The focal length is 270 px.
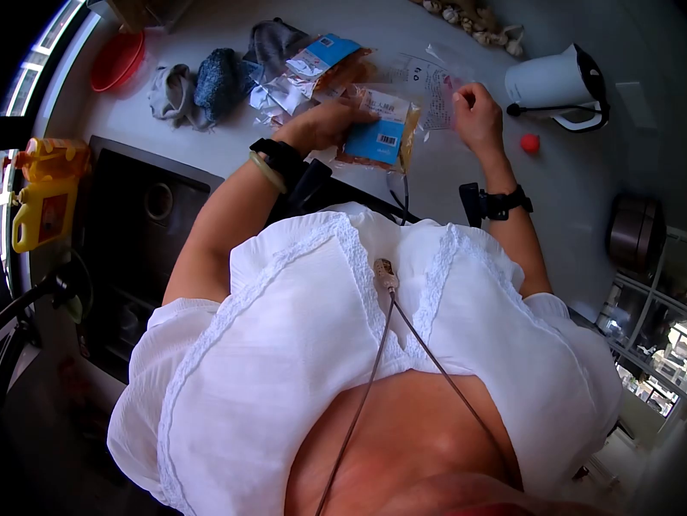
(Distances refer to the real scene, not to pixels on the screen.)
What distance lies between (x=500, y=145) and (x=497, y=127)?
0.026 meters

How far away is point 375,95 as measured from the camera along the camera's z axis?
0.357 meters

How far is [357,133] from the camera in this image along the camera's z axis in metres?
0.368

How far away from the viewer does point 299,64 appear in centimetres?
37.1

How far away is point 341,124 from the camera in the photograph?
32.9cm

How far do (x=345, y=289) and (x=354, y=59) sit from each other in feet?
1.378

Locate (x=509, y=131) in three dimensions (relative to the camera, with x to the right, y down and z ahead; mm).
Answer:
(405, -325, 511)

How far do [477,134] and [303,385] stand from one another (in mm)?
349

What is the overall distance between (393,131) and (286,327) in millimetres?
325

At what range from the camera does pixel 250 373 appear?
5.21 inches

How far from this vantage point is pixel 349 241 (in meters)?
0.182

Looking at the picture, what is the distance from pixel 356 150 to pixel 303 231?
0.225 m

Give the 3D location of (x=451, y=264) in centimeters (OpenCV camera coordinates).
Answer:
(8.0, 0.4, 18.6)

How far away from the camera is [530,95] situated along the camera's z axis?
16.06 inches

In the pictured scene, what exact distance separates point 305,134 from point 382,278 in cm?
22.0

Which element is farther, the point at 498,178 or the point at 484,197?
the point at 484,197

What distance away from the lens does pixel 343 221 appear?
0.610 feet

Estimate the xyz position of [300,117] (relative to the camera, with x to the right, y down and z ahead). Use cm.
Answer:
(-5.8, -18.0, 30.3)

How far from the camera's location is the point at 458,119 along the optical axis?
0.308 metres
